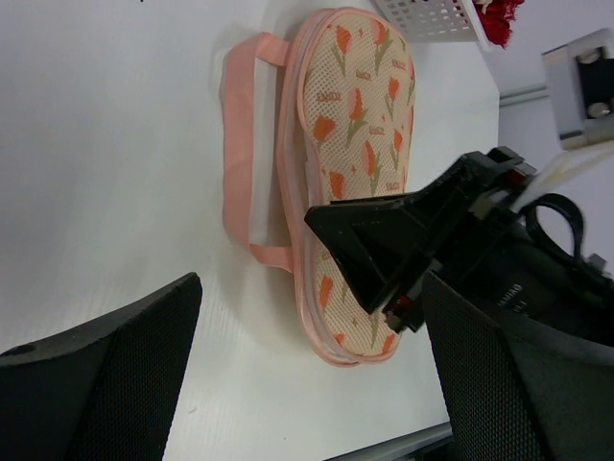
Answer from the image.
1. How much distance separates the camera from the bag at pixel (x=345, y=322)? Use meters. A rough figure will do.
0.28
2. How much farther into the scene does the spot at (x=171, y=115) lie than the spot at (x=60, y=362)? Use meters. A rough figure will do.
0.16
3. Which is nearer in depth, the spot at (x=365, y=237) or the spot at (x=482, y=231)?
spot at (x=482, y=231)
